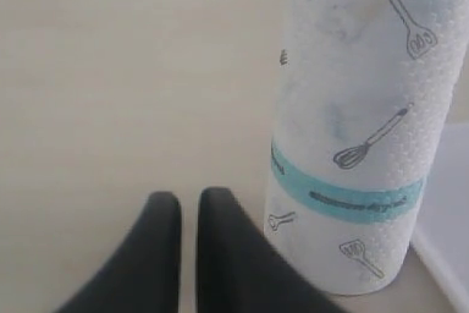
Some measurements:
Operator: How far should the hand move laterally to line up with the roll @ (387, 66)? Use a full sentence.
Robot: The side offset from the fingertips to the roll @ (387, 66) works out to 8.0 cm right.
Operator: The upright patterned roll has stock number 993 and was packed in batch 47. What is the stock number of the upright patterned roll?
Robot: Stock number 993
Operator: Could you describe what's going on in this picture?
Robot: A white patterned roll stands upright on a pale, plain surface, with a flat whitish object partly visible at the right edge. Two dark, blurry gripper fingers reach in from the bottom of the view. The roll is decorated with drawings of kitchen utensils and a blue-green band.
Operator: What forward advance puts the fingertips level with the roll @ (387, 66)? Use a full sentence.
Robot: Only counting the approach direction, the roll @ (387, 66) is forward of the fingertip plane by 13.6 cm.
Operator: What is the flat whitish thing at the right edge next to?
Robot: It is next to the upright patterned roll.
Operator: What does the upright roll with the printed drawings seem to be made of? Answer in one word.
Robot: Paper
